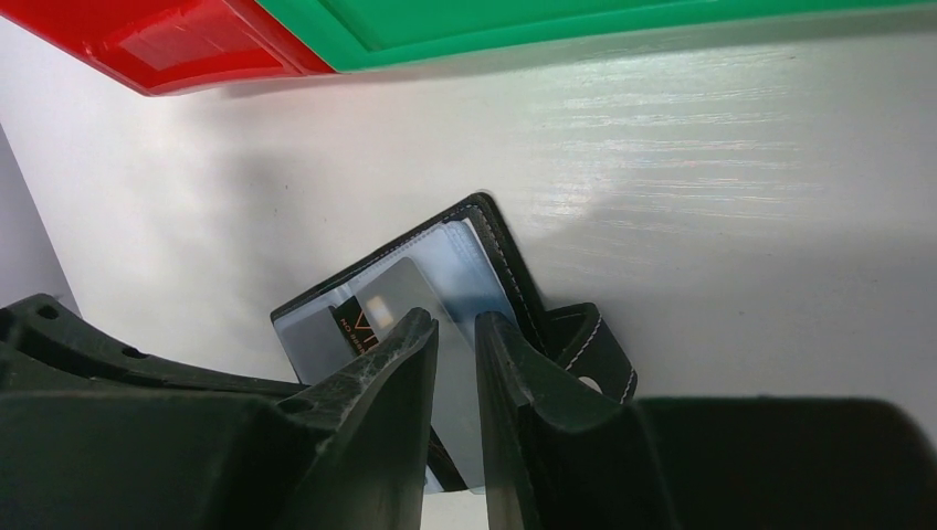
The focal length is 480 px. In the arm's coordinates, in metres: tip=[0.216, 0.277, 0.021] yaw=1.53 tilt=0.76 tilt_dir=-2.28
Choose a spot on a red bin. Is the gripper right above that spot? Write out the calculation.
Red bin: pixel (167, 39)
Going straight down, the gripper lands at: (476, 308)
Offset right in the picture ≈ -0.091 m
Offset up in the picture ≈ 0.080 m
Picture right, in the arm's axes = (cos(yaw), sin(yaw)) = (cos(1.53), sin(1.53)) = (0.041, 0.999)
Picture up, in the arm's axes = (-sin(yaw), cos(yaw)) = (-0.999, 0.041)
Move = offset right × picture right + offset up × picture up = -0.091 × (0.041, 0.999) + 0.080 × (-0.999, 0.041) = (-0.084, -0.088) m
Target = tip + move = (0.216, 0.277) + (-0.084, -0.088) = (0.132, 0.189) m
Distance to move = √((-0.084)² + (-0.088)²) = 0.122 m
Lined up (within 0.02 m)? 0.122 ≥ 0.02, so no
